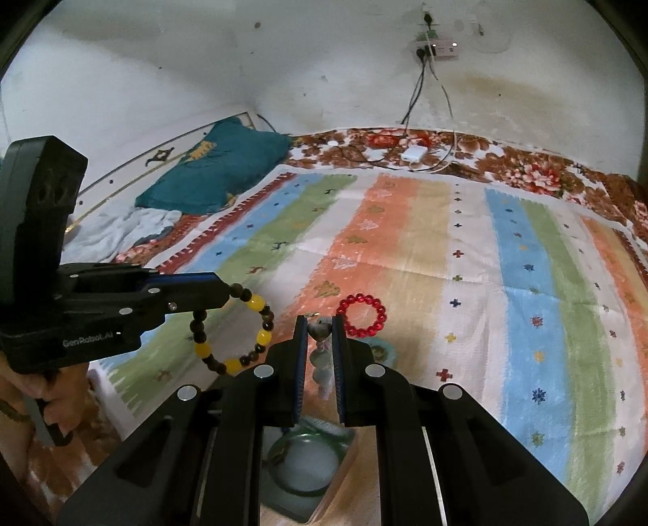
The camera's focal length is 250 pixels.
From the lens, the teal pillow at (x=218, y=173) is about 73.3 centimetres away.
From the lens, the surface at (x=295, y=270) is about 42.5 centimetres away.
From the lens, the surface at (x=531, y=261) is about 34.2 centimetres away.
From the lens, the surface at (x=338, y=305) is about 35.2 centimetres away.
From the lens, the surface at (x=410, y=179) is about 66.0 centimetres away.
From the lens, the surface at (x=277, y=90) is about 102.3 centimetres away.
